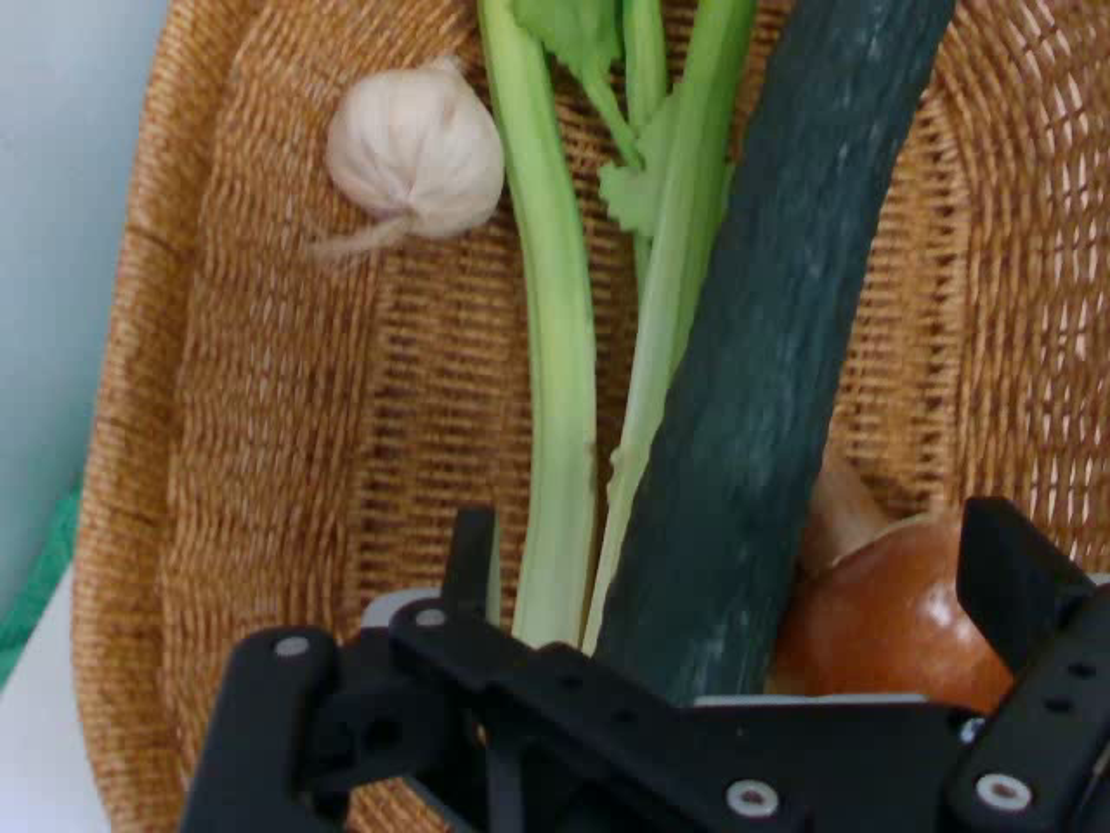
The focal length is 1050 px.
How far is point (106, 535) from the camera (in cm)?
26.0
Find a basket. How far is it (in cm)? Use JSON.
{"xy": [189, 436], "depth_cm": 28.1}
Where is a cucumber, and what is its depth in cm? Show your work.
Pixel: (781, 346)
Edge pixels: (696, 317), (843, 359)
Span in pixels = √((843 − 696)² + (359 − 317)²) = 153 px
Actual span ≈ 3.3 cm
Depth = focal length × actual span ÷ span in pixels = 1050 × 3.3 ÷ 153 = 22.6 cm
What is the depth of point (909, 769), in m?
0.108
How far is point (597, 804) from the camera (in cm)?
10.7
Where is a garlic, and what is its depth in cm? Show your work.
Pixel: (413, 155)
Edge pixels: (326, 168), (499, 137)
Span in pixels = √((499 − 326)² + (168 − 137)²) = 176 px
Actual span ≈ 4.7 cm
Depth = focal length × actual span ÷ span in pixels = 1050 × 4.7 ÷ 176 = 28.0 cm
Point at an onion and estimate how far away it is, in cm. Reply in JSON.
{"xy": [894, 616], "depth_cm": 21.3}
